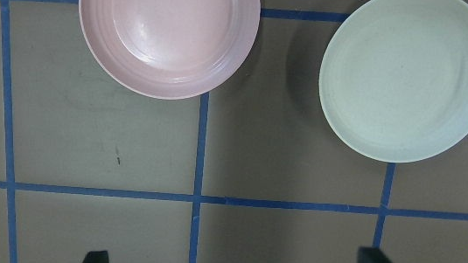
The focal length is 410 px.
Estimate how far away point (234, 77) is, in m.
0.48
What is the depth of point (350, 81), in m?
0.48
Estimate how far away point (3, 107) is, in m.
0.50
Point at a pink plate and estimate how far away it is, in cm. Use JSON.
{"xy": [170, 4], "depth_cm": 46.2}
